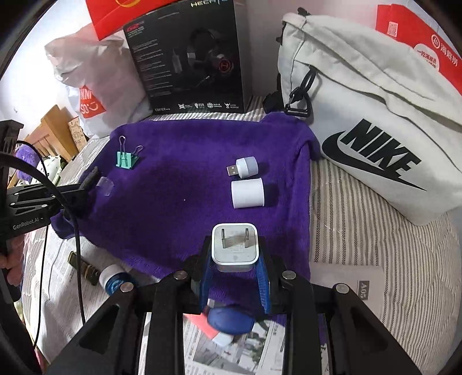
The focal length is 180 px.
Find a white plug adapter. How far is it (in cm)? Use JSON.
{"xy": [234, 241], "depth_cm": 10.1}
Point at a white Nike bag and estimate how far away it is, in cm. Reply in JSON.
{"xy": [366, 121], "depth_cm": 13.3}
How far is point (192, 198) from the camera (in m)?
0.206
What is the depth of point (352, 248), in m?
0.155
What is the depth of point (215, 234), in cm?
10.4
